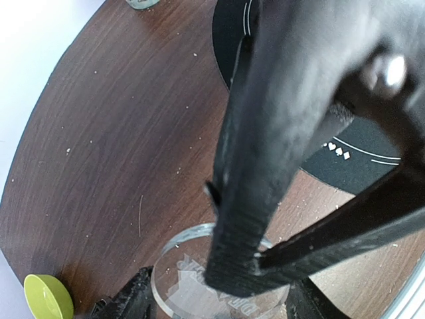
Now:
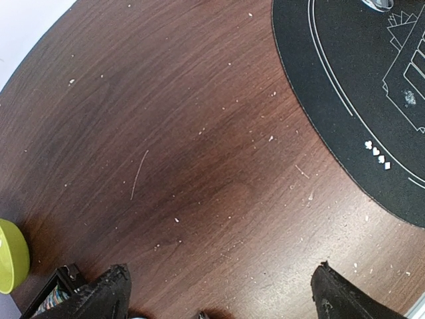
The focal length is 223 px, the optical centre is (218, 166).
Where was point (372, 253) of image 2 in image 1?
hidden
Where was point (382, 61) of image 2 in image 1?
hidden
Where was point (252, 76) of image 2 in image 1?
[208, 113]
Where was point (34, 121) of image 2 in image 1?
[47, 189]
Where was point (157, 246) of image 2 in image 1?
[168, 269]
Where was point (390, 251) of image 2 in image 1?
hidden
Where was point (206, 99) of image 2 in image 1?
[175, 143]
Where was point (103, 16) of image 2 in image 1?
[77, 87]
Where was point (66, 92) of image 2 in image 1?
[66, 160]
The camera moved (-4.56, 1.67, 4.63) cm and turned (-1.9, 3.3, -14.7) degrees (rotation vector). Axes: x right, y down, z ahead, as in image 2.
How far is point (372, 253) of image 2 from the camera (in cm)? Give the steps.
Match in image 1: hidden, so can't triangulate
Depth ≈ 18.6 cm
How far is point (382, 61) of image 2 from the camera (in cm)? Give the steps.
Match in image 1: hidden, so can't triangulate
Depth ≈ 20.2 cm
